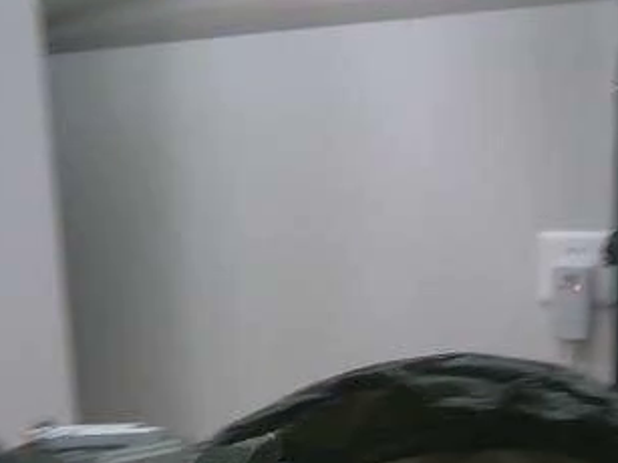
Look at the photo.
<question>So which is further, pixel (492, 280) or pixel (99, 373)?</question>
<answer>Pixel (99, 373).</answer>
<question>Say the depth of pixel (371, 186). [centimeters] Round it.</question>
<answer>99 cm.</answer>
<question>Going by depth from the camera, is pixel (288, 222) the nearer one relative to pixel (1, 222)? Yes or no?</question>
<answer>No.</answer>
<question>How far does pixel (196, 125) lie from the point of view of this shot in centimeters? Round it.</question>
<answer>110 cm.</answer>
<question>Quick one: depth of pixel (77, 230) in centimeters? Round it.</question>
<answer>121 cm.</answer>
<question>Using depth, how far is pixel (196, 125) from pixel (77, 230) in centimeters? Round it.</question>
<answer>26 cm.</answer>
<question>How much distance lies between pixel (99, 373) and pixel (288, 222), point to point in centimeters? Round it.</question>
<answer>40 cm.</answer>
<question>Between pixel (371, 186) and pixel (492, 280), how far is it in centimeters? Round it.</question>
<answer>19 cm.</answer>
